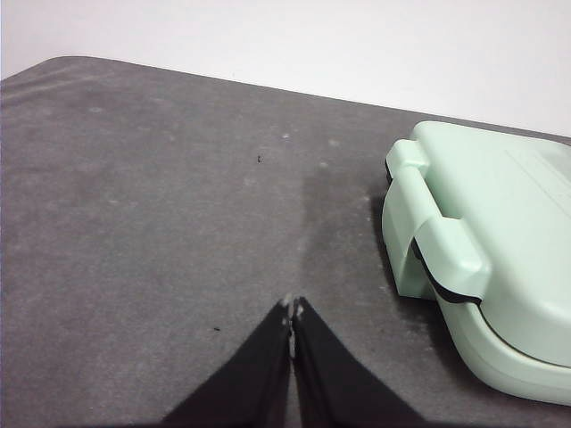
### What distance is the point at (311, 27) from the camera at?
644 mm.

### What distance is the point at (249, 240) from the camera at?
334 mm.

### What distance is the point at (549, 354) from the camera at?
192 mm.

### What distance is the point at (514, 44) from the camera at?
653 mm.

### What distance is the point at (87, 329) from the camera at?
241 mm.

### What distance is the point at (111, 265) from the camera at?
287 mm.

